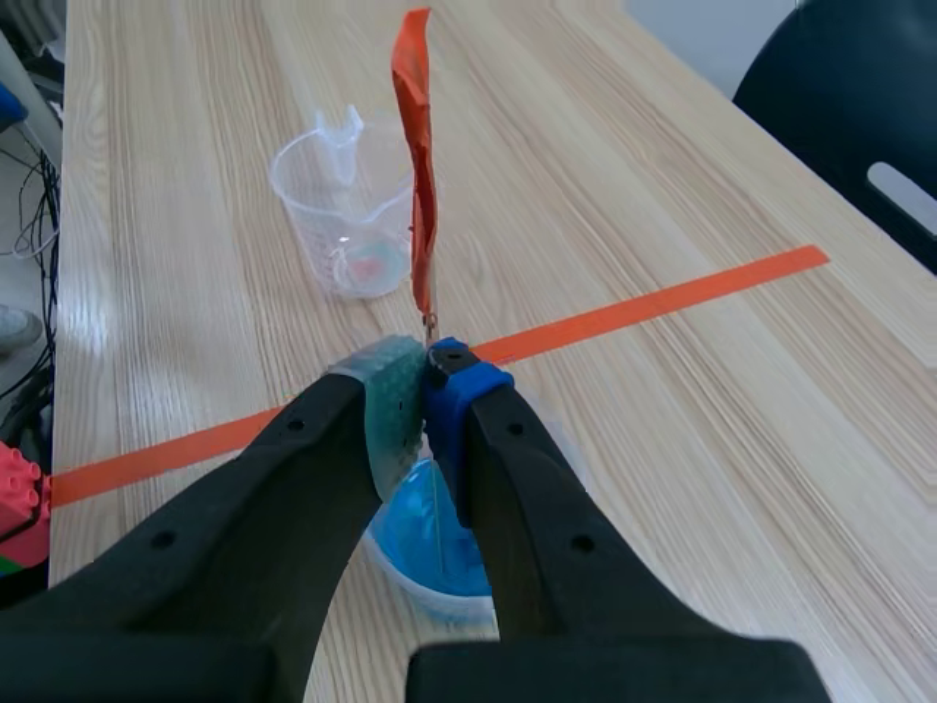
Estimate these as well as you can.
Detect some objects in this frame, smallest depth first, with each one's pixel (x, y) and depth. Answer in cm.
clear plastic cup: [416, 539]; 28.5 cm
red toy block: [24, 489]; 29.5 cm
orange tape strip: [82, 482]; 31.7 cm
clear plastic cup: [346, 191]; 40.6 cm
black chair: [848, 87]; 58.9 cm

